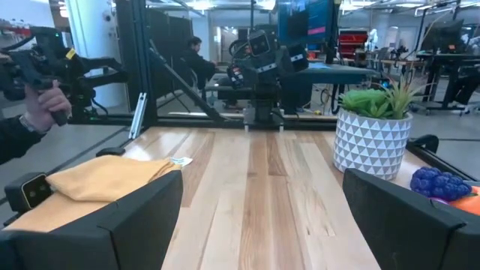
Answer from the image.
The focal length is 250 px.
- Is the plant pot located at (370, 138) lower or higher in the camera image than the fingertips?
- higher
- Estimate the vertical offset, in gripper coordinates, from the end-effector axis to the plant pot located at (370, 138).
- down: 0.101 metres
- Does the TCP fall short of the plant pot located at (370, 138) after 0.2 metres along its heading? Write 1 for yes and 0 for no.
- 1
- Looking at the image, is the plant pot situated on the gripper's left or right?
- right
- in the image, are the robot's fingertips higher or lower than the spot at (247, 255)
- higher
